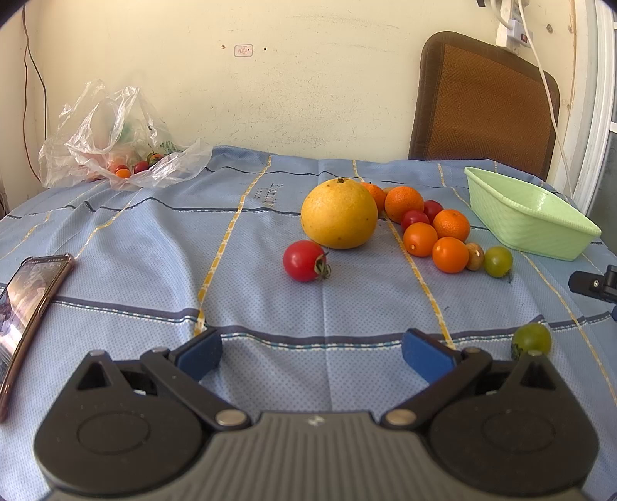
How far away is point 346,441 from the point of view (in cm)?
5.1

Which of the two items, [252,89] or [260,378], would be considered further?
[252,89]

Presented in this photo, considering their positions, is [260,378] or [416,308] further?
[416,308]

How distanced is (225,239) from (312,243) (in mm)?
91

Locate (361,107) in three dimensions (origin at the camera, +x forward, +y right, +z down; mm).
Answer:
(465, 84, -288)

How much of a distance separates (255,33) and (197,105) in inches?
6.88

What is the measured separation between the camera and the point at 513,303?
7.39 inches

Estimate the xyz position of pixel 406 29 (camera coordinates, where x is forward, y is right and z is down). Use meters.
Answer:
(0.370, 0.164, -0.426)

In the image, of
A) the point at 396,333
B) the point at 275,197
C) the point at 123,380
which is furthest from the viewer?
the point at 275,197

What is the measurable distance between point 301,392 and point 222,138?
1.645 feet

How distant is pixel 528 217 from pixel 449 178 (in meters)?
0.245

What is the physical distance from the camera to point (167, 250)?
0.688ft

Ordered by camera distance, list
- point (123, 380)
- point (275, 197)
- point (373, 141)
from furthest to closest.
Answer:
1. point (373, 141)
2. point (275, 197)
3. point (123, 380)

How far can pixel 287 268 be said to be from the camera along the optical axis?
0.628 ft

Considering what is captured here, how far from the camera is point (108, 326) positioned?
0.146 metres

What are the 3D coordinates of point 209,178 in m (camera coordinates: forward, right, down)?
(0.372, -0.148, -0.122)

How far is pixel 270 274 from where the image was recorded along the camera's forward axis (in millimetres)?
203

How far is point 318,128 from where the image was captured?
0.489 m

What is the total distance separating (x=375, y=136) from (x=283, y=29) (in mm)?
269

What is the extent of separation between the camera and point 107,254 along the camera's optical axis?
0.205 m

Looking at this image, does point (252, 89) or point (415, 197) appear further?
point (252, 89)

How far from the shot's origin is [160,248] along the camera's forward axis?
8.44 inches
